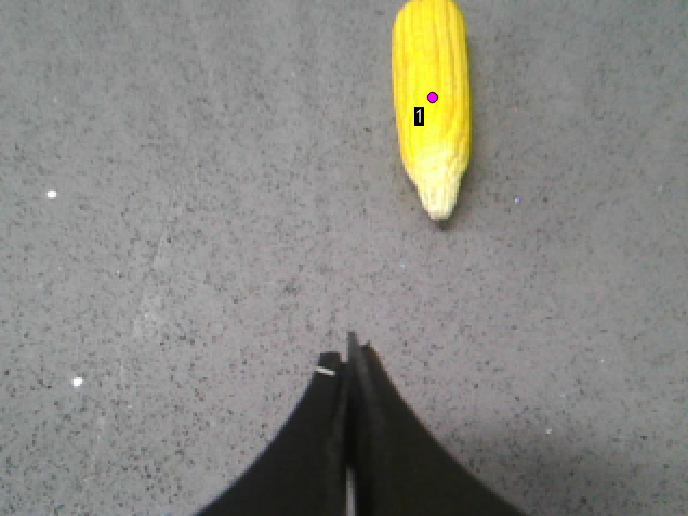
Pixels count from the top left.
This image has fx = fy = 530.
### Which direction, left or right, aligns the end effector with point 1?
right

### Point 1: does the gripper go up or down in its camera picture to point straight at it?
up

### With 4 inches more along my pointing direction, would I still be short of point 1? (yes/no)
yes

